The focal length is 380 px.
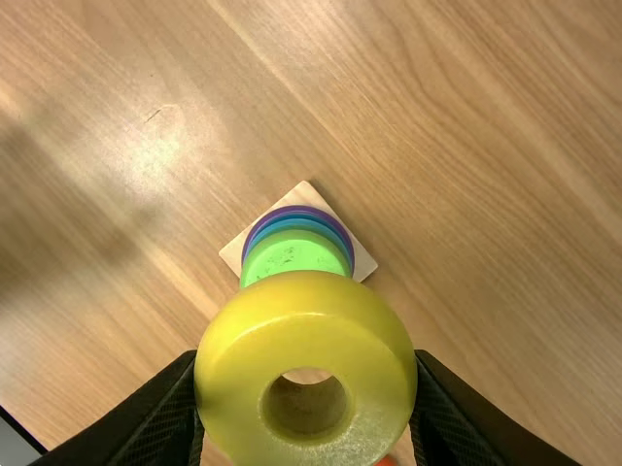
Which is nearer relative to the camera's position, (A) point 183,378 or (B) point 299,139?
(A) point 183,378

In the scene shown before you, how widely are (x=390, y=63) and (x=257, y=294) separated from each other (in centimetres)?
25.0

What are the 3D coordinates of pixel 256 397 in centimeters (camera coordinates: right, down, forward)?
(-1.1, 3.7, 8.6)

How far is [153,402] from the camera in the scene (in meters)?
0.067

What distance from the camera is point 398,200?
0.953 feet

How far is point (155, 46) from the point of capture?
27.8 centimetres

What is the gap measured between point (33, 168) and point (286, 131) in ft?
0.641

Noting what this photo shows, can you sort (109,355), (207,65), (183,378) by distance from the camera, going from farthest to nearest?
1. (109,355)
2. (207,65)
3. (183,378)

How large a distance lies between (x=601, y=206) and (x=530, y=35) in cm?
14.3

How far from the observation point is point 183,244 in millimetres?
292

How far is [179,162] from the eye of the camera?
28.6 cm

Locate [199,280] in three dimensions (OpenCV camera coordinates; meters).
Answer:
(-0.082, 0.036, 0.295)

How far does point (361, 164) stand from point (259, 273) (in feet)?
0.484

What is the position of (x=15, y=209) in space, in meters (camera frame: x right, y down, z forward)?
(-0.224, -0.020, 0.288)

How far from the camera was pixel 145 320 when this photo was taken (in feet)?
0.976

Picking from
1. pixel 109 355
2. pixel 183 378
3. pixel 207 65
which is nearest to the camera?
pixel 183 378

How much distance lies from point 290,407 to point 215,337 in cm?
3.2

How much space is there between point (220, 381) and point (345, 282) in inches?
1.44

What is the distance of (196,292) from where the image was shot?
0.970ft

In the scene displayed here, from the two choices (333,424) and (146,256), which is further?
(146,256)

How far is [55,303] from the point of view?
295mm

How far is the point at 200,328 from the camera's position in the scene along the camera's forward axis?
299 millimetres
